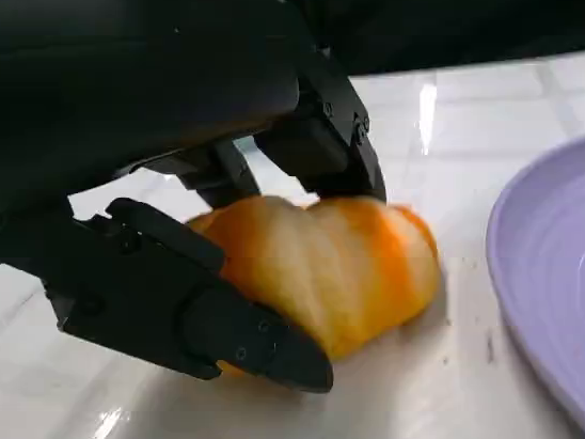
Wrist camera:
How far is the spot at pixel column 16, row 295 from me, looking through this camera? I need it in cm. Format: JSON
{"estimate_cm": 22}
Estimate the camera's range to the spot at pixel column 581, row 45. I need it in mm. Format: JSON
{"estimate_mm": 520}
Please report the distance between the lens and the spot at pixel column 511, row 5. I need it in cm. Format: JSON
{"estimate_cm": 52}
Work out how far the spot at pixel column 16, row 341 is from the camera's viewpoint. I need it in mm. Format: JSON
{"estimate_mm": 188}
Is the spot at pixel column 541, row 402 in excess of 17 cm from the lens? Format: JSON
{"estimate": false}
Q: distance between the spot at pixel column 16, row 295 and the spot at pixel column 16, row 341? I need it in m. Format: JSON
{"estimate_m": 0.04}
